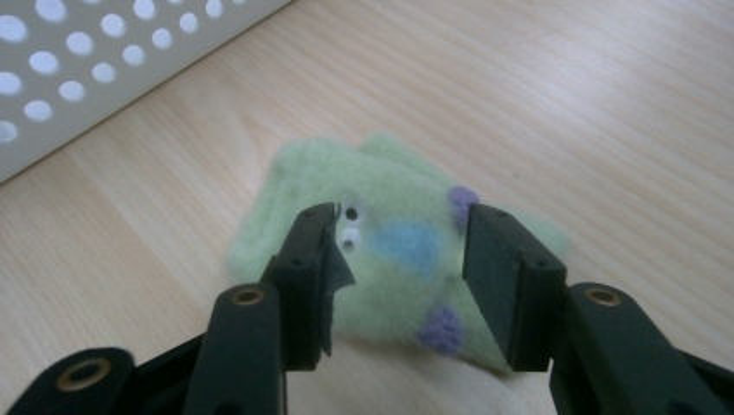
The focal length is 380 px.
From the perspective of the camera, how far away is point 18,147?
16.0cm

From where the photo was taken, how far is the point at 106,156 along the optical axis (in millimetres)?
174

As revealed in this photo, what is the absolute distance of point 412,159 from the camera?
16.7 cm

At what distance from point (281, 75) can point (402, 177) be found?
99mm

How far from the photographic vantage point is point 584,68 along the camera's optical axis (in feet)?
0.639

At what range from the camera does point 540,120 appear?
0.180m

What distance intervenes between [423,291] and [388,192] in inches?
1.43

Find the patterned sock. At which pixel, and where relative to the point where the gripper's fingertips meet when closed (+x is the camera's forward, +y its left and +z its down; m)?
(390, 260), offset (0.013, 0.001, 0.011)

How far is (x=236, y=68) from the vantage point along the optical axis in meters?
0.197

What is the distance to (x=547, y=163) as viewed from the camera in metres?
0.169

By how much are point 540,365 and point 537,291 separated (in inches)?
0.64

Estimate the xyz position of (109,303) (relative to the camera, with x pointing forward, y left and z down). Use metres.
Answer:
(0.144, 0.099, 0.037)

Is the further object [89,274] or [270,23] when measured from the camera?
[270,23]

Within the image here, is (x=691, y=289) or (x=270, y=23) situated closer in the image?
(x=691, y=289)

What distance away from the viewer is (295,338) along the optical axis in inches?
2.87

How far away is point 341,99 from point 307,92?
18 mm

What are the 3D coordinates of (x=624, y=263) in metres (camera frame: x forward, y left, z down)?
(0.148, -0.102, 0.022)

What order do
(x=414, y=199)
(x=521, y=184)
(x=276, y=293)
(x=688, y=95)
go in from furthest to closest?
(x=688, y=95), (x=521, y=184), (x=414, y=199), (x=276, y=293)
